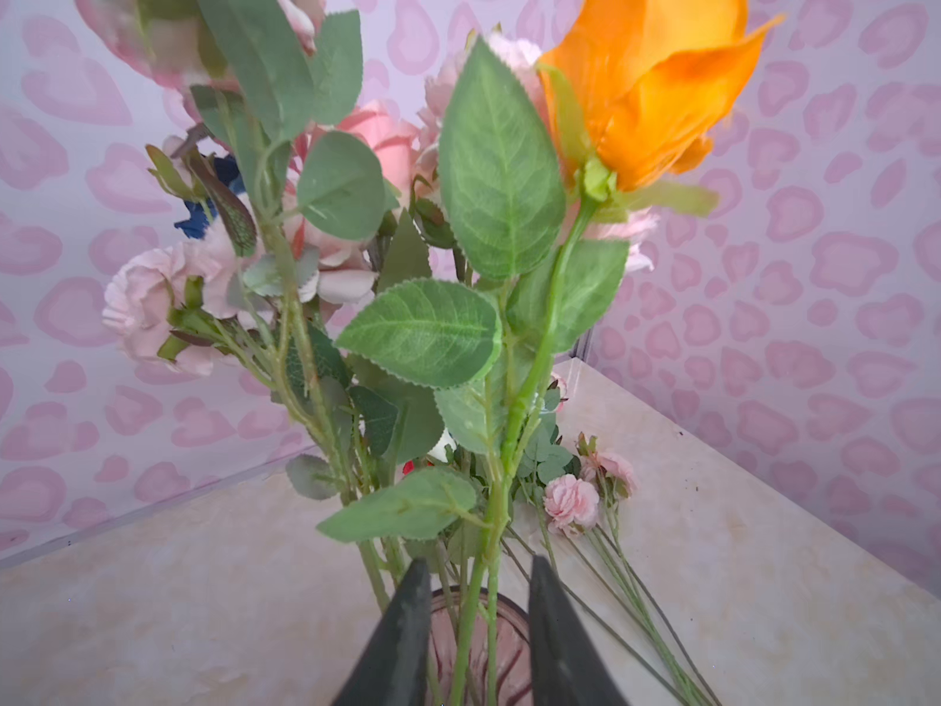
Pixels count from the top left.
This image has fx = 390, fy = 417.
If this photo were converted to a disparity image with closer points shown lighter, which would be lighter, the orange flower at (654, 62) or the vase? The orange flower
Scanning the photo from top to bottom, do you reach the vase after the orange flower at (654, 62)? Yes
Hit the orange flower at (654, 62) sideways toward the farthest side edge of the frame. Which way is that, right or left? Left
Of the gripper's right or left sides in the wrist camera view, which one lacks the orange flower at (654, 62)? Left
